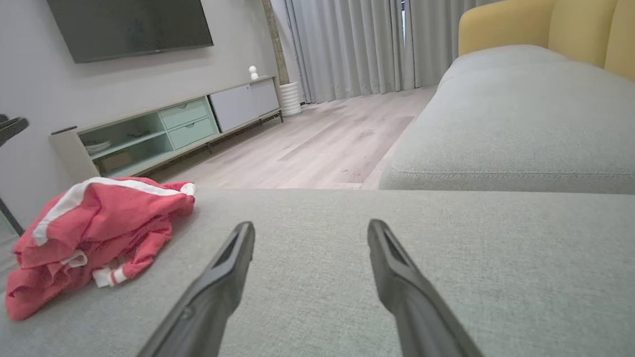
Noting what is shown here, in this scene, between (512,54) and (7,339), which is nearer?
(7,339)

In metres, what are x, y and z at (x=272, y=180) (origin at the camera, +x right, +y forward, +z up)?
(-0.251, 1.556, -0.011)

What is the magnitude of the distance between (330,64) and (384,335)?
151.01 inches

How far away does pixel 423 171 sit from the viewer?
0.514 meters

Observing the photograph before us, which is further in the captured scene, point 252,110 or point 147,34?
point 252,110

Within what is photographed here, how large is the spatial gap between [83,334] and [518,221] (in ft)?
1.363

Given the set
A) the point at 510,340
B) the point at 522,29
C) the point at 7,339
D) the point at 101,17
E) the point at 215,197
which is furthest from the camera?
the point at 522,29

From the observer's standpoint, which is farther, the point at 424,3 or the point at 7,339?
the point at 424,3

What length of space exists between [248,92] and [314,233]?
100.29 inches

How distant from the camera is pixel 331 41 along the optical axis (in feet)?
11.695

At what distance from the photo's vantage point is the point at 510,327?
161 mm

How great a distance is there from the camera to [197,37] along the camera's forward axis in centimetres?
247.9

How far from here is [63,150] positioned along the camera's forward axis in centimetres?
163.5

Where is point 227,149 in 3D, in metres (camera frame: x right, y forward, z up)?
(-0.809, 2.513, 0.261)

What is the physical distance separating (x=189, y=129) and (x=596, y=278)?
2.322 meters

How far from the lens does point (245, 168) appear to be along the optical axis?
1877 millimetres

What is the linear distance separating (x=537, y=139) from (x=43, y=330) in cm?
71.8

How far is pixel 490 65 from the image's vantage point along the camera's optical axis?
1368 mm

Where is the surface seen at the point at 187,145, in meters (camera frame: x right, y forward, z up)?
(-0.993, 2.133, 0.254)

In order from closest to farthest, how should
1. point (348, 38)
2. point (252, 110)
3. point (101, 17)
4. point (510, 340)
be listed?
point (510, 340) < point (101, 17) < point (252, 110) < point (348, 38)

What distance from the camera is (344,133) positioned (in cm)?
215.9

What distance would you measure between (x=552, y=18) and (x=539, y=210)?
2392mm

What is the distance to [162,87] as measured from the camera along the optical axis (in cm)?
226.4
